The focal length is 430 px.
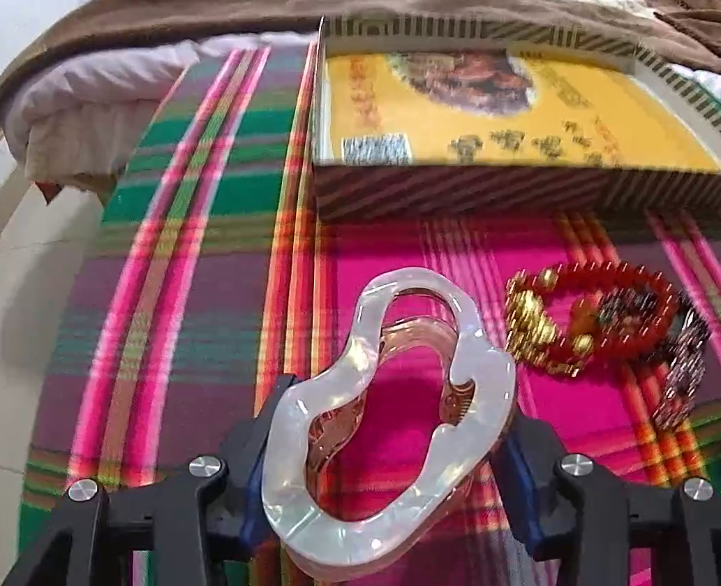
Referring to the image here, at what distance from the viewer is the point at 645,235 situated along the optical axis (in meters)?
0.199

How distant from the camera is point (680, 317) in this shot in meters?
0.159

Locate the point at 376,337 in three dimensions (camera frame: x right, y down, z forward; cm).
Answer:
(0.4, 1.1, 10.9)

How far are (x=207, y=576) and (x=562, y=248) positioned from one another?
0.650ft

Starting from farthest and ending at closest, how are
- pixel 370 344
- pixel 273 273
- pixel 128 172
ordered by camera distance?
pixel 128 172, pixel 273 273, pixel 370 344

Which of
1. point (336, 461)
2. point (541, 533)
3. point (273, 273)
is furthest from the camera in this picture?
point (273, 273)

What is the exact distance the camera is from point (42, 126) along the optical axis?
0.455m

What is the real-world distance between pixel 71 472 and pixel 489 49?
1.416 ft

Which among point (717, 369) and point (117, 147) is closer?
point (717, 369)

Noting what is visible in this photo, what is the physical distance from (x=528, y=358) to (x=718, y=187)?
18.7 centimetres

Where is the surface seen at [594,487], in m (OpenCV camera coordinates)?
(0.043, 0.037, 0.066)

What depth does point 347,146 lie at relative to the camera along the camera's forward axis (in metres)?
0.242

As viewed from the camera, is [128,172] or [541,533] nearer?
[541,533]

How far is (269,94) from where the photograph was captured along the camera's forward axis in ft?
0.962

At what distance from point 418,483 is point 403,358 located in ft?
0.266

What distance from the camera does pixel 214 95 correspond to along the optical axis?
29.9 centimetres

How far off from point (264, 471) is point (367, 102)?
0.257 metres

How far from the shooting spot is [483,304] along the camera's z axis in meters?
0.175

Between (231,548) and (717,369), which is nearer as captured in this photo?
(231,548)

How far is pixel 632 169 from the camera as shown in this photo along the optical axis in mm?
182

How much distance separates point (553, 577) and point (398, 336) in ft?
0.316

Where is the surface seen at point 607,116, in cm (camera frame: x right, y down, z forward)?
(18.9, -13.6, 27.1)

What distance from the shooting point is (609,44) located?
0.327m
